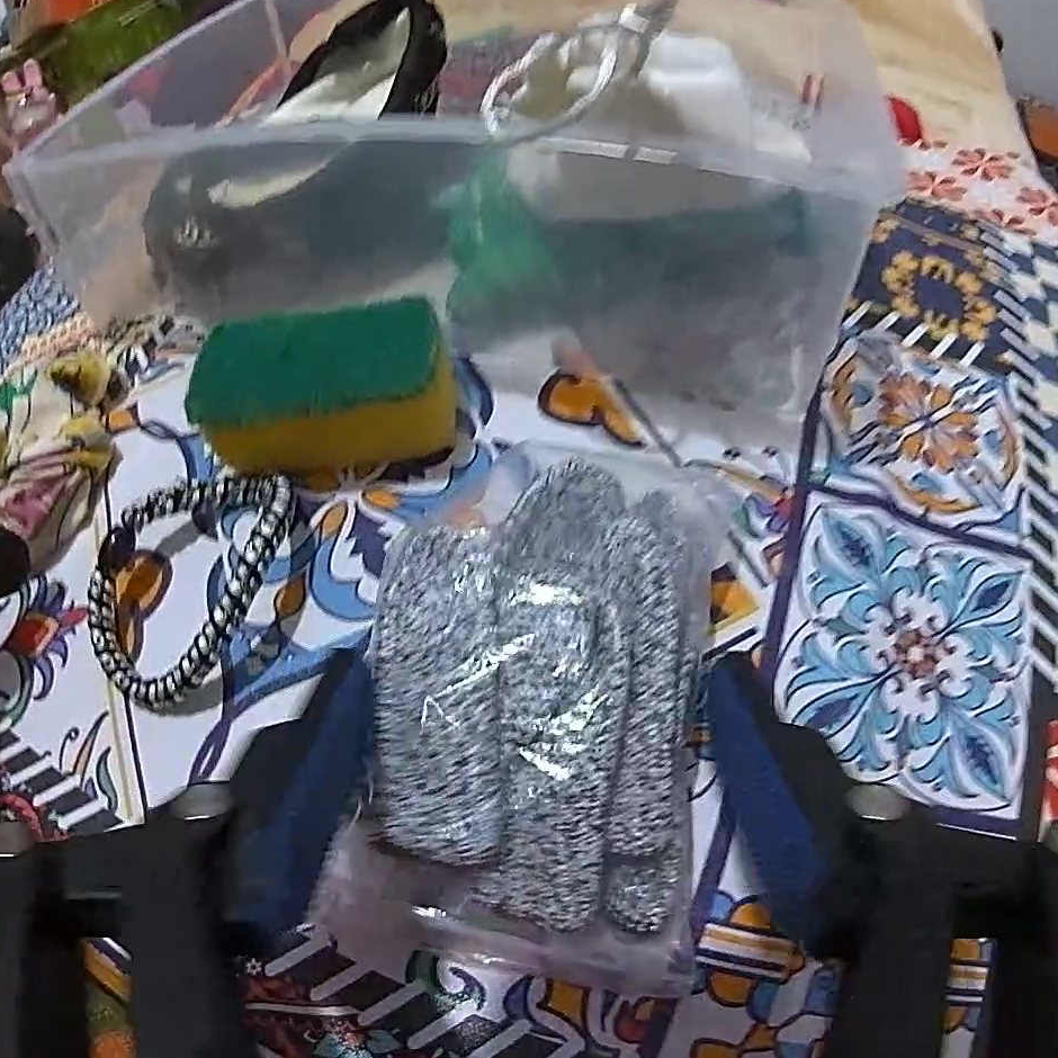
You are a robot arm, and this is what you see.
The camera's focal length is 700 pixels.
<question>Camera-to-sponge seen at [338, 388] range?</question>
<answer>Around 15 centimeters.</answer>
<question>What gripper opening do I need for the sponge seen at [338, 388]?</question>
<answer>About 4 centimeters across.</answer>
